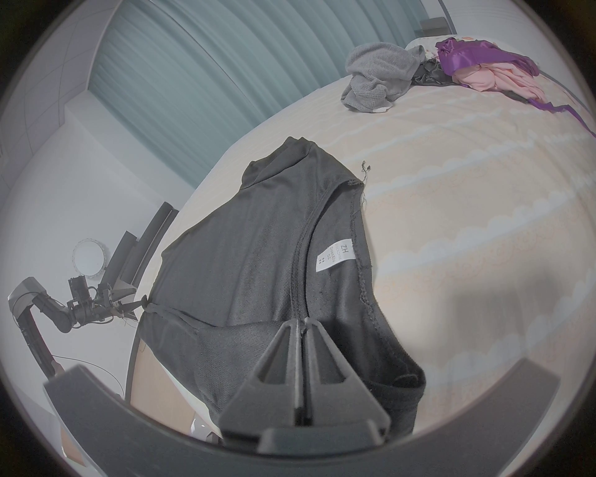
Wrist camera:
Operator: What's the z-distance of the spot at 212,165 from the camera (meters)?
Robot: Depth: 1.939 m.
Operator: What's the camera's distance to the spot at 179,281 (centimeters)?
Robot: Around 27.5 cm.
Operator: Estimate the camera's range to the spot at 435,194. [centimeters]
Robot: Around 10.9 cm.
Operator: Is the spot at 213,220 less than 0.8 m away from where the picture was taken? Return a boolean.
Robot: true
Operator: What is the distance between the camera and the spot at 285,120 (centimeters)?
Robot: Around 60.1 cm.
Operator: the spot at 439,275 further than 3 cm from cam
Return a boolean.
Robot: true
